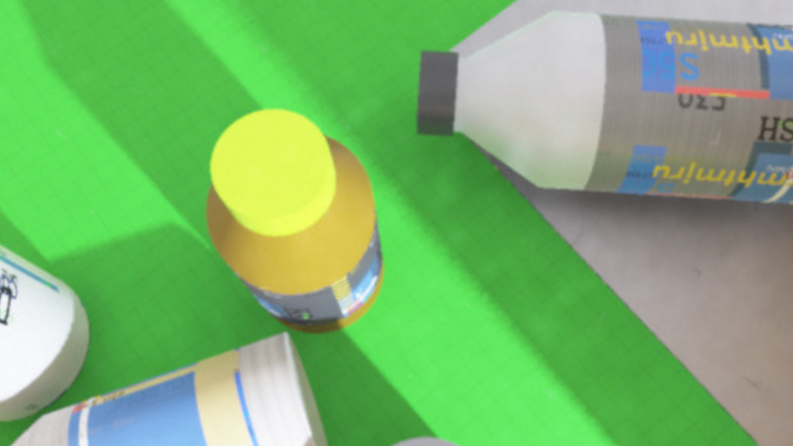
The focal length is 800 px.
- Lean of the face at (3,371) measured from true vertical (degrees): 0
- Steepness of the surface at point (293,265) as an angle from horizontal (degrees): 61
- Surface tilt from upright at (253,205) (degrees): 90
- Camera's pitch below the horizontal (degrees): 71
